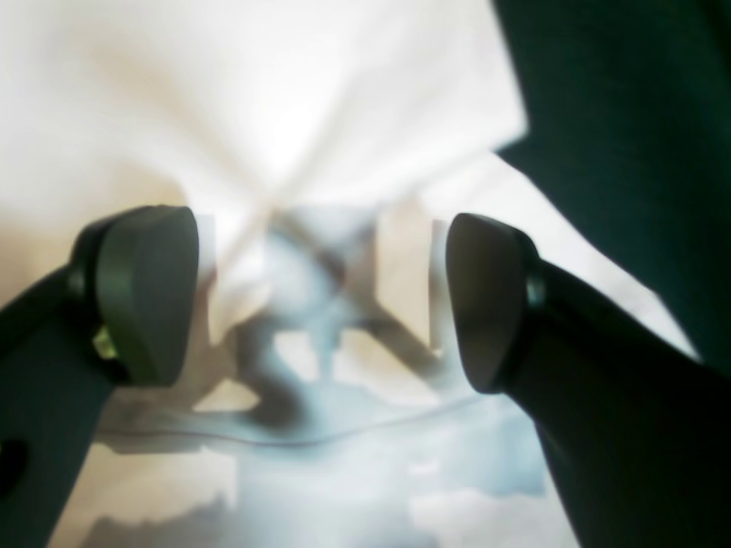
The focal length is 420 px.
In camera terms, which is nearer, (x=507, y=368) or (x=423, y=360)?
(x=507, y=368)

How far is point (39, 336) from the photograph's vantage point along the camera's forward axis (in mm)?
58

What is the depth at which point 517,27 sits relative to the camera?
0.427 ft

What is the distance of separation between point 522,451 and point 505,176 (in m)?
0.098

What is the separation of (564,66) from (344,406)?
0.129 m

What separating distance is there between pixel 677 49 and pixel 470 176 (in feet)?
0.238

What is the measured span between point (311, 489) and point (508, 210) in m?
0.120

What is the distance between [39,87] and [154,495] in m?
0.143

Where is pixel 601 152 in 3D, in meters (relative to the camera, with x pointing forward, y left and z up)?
(0.141, -0.074, 0.038)

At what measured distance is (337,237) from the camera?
13.5cm

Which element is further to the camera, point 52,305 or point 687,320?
point 687,320

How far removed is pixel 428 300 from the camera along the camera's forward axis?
143 mm

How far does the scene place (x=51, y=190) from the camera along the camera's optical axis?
0.398 ft

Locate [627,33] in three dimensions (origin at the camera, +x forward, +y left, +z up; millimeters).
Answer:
(135, -78, 73)

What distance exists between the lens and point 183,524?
149 millimetres

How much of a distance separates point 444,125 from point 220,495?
0.492ft

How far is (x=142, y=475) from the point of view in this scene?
0.143m

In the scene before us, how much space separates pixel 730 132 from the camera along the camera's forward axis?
145 mm

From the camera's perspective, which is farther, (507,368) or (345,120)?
(345,120)

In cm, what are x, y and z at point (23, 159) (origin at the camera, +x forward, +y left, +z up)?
(11.9, 10.7, 3.6)

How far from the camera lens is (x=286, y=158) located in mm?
129
